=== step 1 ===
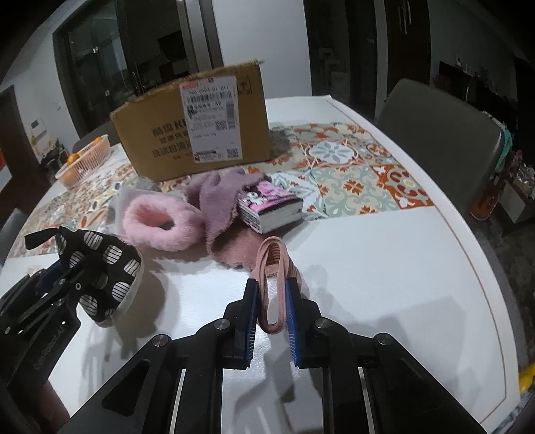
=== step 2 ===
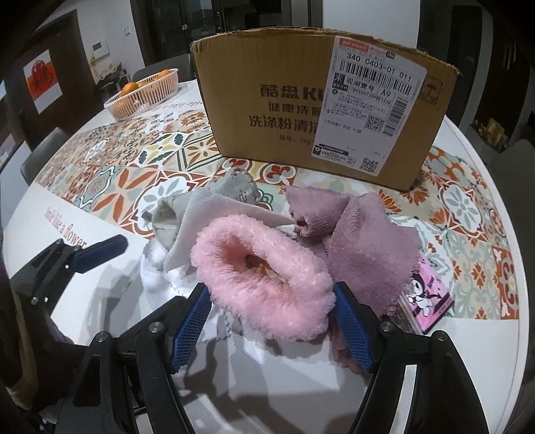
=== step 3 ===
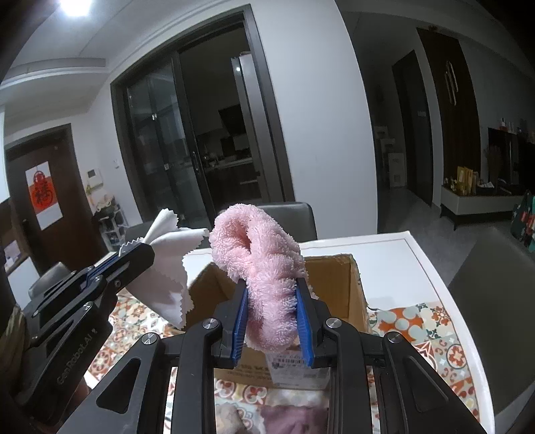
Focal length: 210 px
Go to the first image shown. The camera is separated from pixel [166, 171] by 293mm.
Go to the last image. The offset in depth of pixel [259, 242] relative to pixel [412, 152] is -2310mm.
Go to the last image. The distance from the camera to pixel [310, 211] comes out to 635mm.
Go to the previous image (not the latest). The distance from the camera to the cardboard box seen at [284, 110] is 162mm.
